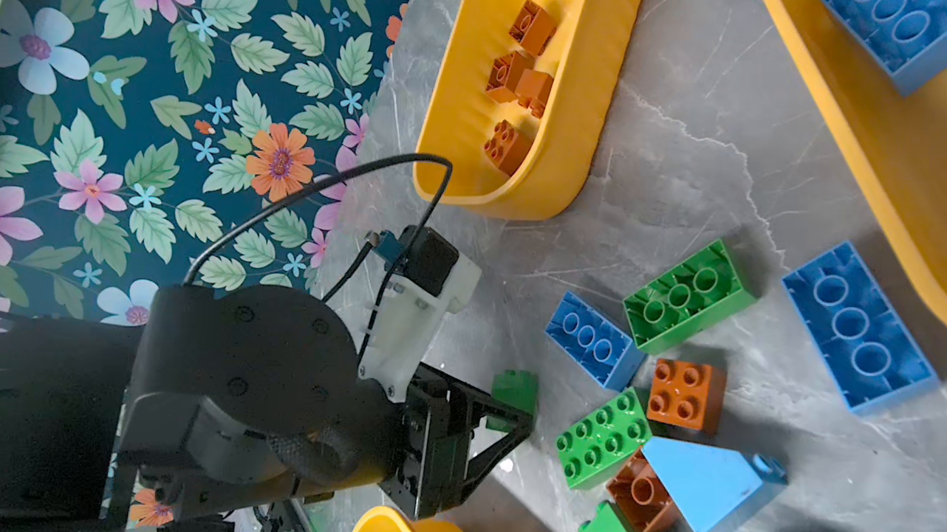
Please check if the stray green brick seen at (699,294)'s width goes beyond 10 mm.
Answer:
Yes
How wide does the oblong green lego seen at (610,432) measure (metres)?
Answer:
0.033 m
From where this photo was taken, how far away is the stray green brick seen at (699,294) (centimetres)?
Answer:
26.5 cm
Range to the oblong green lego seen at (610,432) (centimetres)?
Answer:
28.2 cm
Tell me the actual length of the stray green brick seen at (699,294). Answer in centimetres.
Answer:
6.2 cm
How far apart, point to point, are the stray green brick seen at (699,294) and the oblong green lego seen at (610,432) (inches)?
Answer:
3.4 in
